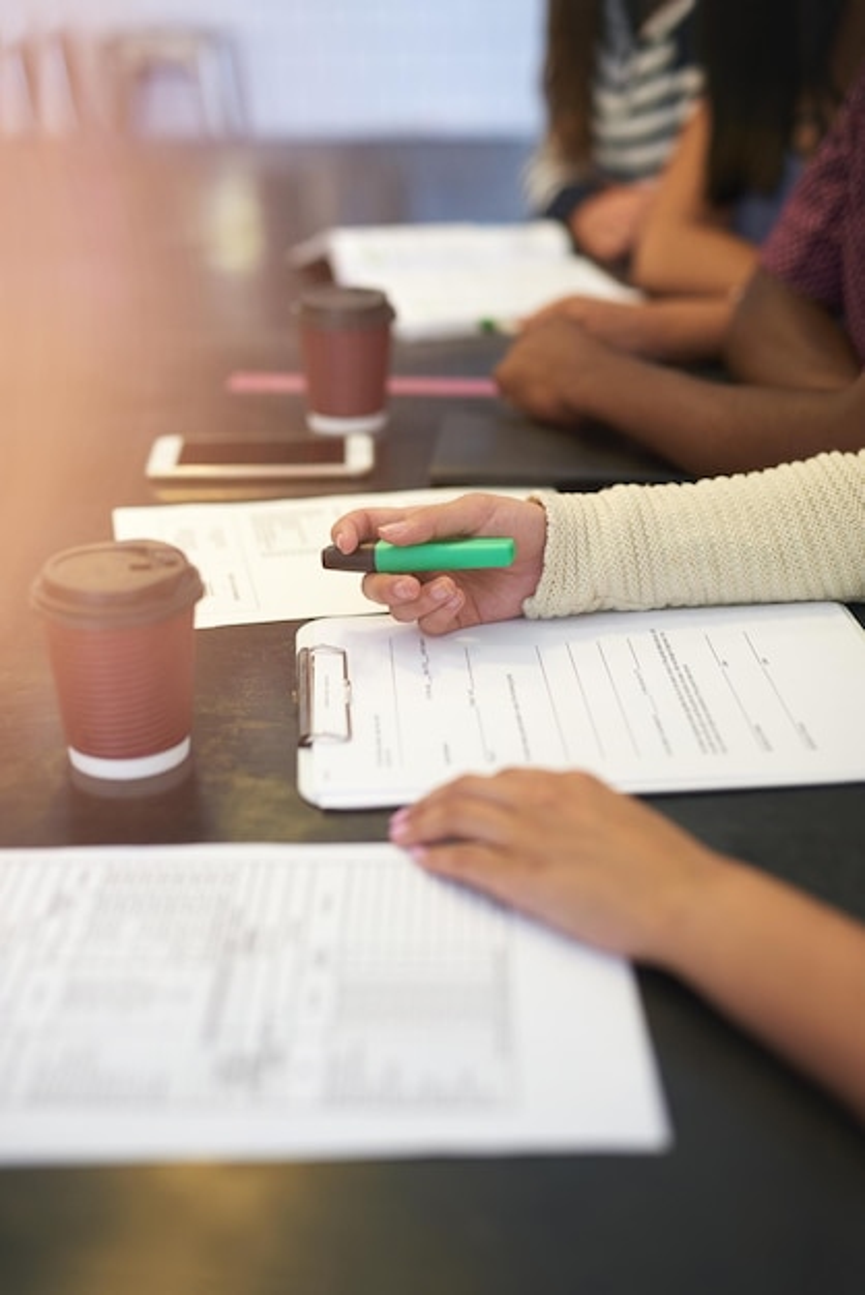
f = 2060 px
how long the disposable coffee cup seen at [123, 654] is?
Answer:
11.8 cm
Which one is less deep in the scene, the brown coffee cup lid seen at [116, 584] or the white smartphone seen at [259, 458]?
Answer:
the brown coffee cup lid
Compare the depth of the notebook seen at [537, 454] and the green highlighter marker seen at [423, 555]. Which is farther?
Answer:
the notebook
Depth of the disposable coffee cup seen at [123, 654] from the viewer?
Answer:
99.9 cm
Next: overall length of the white smartphone seen at [259, 458].
Answer:
15.4 cm
I'd like the distance from the camera to the white printed form seen at [263, 553].
Answer:
125.8 cm
